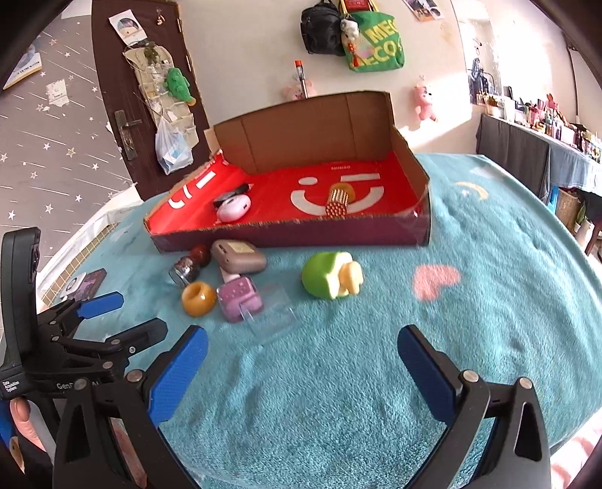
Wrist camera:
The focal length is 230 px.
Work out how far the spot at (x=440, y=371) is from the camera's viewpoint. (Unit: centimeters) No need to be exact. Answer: About 7 cm from the camera.
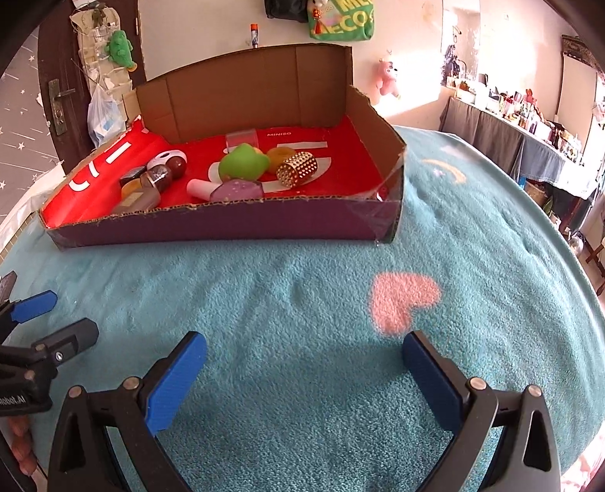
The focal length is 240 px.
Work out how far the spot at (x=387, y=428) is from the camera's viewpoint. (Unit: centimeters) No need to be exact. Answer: About 8 cm from the camera.
